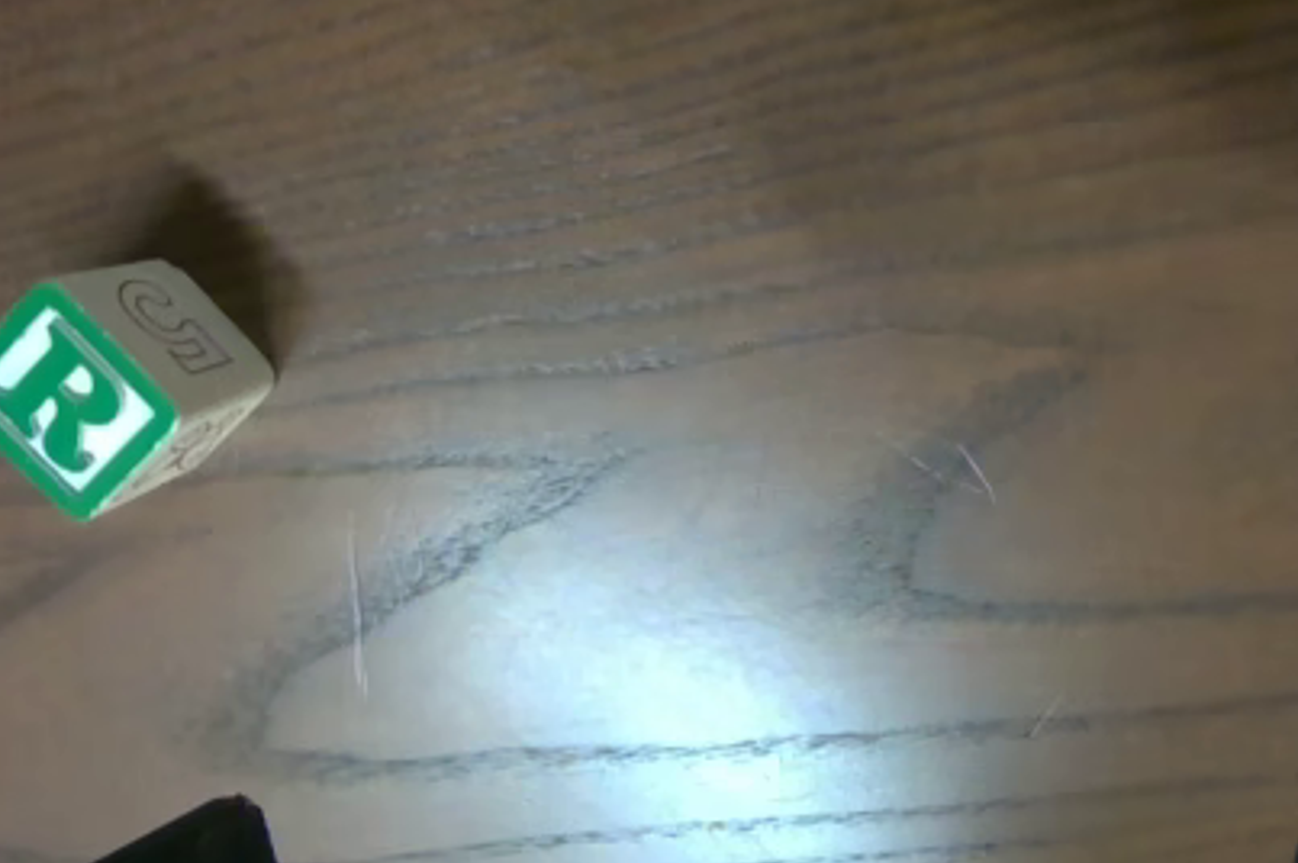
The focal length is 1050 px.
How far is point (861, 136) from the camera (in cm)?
17.2
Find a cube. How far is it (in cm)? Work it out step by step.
Position in the image: (117, 378)
Opposite edges: (23, 468), (200, 290)
Size in the image = √((200 − 23)² + (468 − 290)²) = 251 px
True size ≈ 4.1 cm
Distance = focal length × true size ÷ size in the image = 1050 × 4.1 ÷ 251 = 17.2 cm
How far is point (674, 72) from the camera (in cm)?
17.1
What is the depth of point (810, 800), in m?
0.21
